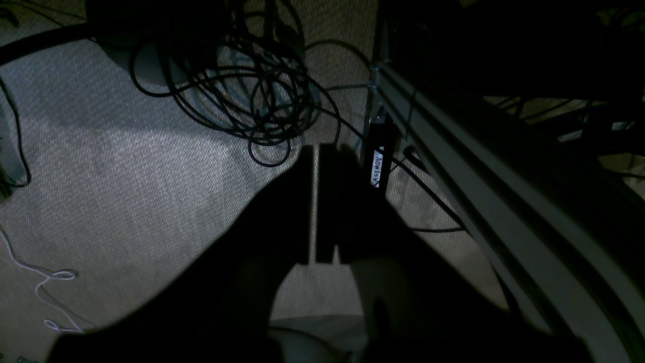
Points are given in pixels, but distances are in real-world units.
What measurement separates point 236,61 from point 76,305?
1172mm

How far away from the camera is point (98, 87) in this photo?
0.65 meters

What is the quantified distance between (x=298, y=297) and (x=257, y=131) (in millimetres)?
703

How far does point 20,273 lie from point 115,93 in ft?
2.84

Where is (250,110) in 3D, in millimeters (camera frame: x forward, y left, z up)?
(677, 191, 182)

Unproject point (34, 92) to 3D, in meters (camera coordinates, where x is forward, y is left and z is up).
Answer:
(0.650, 0.713, 0.225)

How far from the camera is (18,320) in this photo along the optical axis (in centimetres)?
111.5

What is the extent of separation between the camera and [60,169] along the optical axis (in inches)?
29.74

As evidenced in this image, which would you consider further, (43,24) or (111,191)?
(111,191)

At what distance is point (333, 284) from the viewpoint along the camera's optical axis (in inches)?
41.22

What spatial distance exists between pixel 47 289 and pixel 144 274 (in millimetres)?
421

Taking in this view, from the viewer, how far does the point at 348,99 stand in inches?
26.89

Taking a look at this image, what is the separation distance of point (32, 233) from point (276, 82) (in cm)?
95.6

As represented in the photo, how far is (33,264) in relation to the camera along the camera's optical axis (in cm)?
94.8

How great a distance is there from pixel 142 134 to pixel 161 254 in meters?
0.43

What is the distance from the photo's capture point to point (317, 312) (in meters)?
1.14

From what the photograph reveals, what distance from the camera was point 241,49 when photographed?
59.7cm

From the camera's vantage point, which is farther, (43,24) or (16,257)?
(16,257)

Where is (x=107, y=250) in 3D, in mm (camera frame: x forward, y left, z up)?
(909, 740, -221)

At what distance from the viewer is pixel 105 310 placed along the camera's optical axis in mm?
1073
